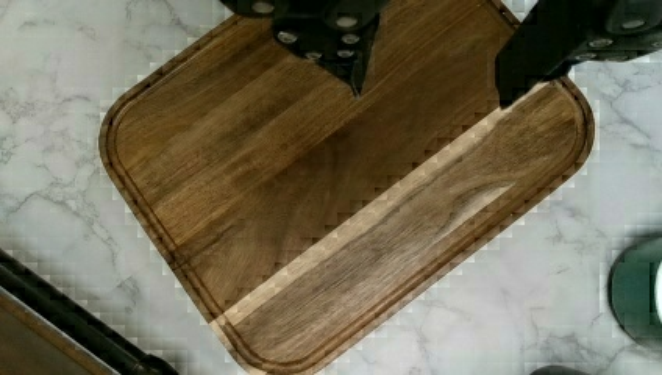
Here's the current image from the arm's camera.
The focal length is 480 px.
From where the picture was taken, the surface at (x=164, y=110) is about 0.461 m away.
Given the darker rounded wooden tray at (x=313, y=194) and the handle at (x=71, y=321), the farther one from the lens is the darker rounded wooden tray.
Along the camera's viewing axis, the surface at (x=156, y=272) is 0.446 m out.
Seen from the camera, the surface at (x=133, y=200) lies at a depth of 0.447 m.
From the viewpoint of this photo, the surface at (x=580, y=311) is 0.429 m away.
